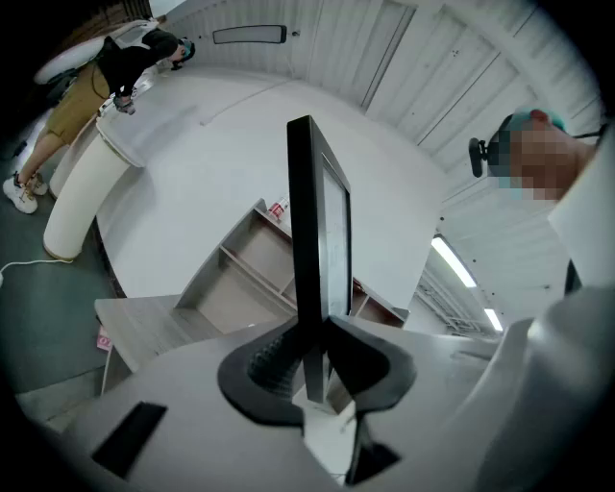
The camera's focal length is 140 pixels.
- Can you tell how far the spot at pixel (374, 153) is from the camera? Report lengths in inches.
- 37.0 inches
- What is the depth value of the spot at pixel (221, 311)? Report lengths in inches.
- 23.4 inches
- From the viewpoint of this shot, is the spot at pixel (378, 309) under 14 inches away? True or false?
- False
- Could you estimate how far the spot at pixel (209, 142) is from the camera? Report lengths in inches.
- 31.1 inches
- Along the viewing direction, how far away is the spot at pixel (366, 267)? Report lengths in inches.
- 28.9 inches
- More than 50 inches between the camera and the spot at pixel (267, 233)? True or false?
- False
